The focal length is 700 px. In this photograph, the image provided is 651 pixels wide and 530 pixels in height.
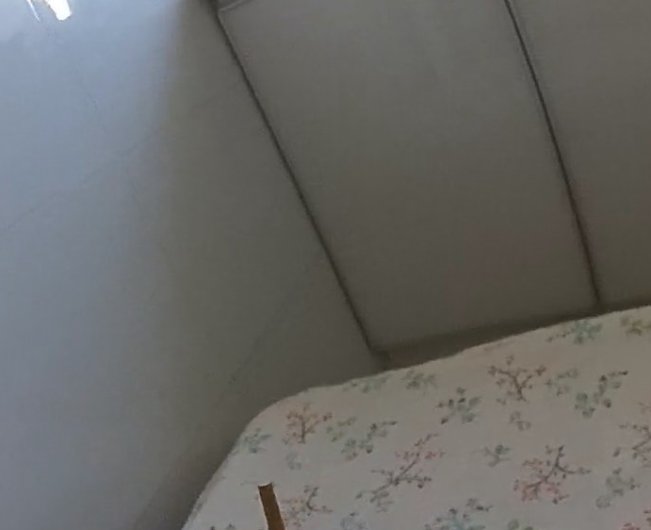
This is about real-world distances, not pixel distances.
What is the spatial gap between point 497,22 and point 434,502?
0.651 m

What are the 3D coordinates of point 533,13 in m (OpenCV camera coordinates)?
(0.268, -0.336, 0.855)

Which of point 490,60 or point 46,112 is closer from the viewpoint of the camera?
point 46,112

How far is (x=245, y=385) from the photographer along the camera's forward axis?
0.858 m

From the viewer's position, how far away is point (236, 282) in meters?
0.895

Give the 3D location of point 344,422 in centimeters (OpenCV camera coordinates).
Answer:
(1.7, 13.9, 61.4)

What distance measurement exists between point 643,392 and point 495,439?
12.1cm

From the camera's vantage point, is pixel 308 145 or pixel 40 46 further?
pixel 308 145

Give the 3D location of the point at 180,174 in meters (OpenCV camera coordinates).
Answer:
(-0.174, -0.112, 0.839)

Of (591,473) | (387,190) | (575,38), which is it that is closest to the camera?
(591,473)

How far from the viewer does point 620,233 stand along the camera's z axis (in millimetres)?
956

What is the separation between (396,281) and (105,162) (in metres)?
0.537

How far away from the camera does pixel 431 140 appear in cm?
98.6

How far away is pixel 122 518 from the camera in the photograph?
62.2 centimetres

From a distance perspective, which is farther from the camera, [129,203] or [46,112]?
[129,203]

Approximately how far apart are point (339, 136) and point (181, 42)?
0.270 m

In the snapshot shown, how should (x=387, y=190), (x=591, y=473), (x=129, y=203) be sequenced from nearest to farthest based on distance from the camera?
(x=591, y=473), (x=129, y=203), (x=387, y=190)

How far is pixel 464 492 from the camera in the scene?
47.6cm

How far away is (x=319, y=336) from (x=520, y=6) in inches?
21.95

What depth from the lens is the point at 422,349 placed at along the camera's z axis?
3.796ft

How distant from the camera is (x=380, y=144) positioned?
101.4 centimetres

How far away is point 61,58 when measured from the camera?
0.695m

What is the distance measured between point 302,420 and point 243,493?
9.8 centimetres
